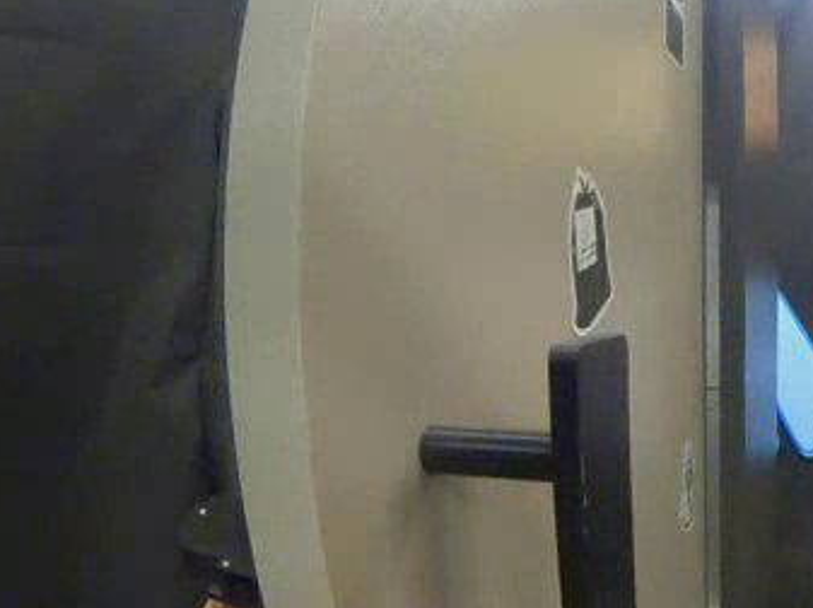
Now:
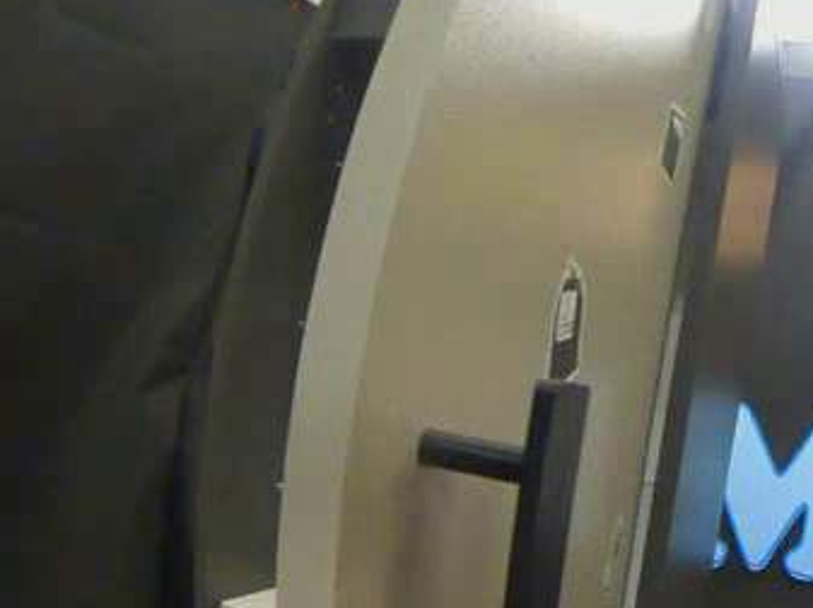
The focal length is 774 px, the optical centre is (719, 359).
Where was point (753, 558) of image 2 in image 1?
[807, 444]
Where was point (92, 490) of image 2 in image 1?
[129, 493]
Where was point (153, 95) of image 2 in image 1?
[101, 80]
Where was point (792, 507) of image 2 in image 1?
out of view
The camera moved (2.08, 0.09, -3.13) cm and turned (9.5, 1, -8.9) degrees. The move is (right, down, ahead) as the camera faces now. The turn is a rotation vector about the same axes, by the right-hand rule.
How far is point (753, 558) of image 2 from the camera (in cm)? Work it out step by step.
Same point in image 1: (807, 444)
Lens distortion: too large to triangulate
Depth by eye ≈ 92.0 cm
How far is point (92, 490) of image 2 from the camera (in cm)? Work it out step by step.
Same point in image 1: (129, 493)
Lens distortion: too large to triangulate
Depth by eye ≈ 62.7 cm
